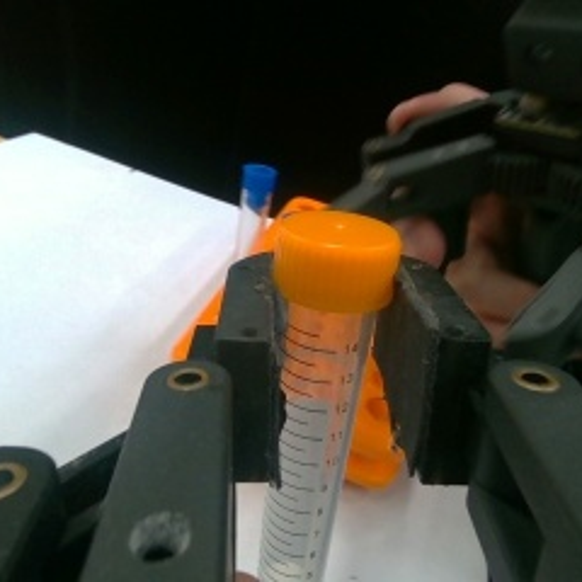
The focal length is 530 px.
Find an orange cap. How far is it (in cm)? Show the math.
Position in the image: (335, 248)
Edges: (276, 251), (393, 271)
Size in the image = sqrt((393 - 276)^2 + (271 - 251)^2) = 119 px
Actual size: about 2.1 cm
Depth = focal length * actual size / size in the image = 530 * 2.1 / 119 = 9.4 cm
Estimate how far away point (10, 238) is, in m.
0.39
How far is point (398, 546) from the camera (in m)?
0.25
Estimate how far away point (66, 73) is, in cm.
128.9
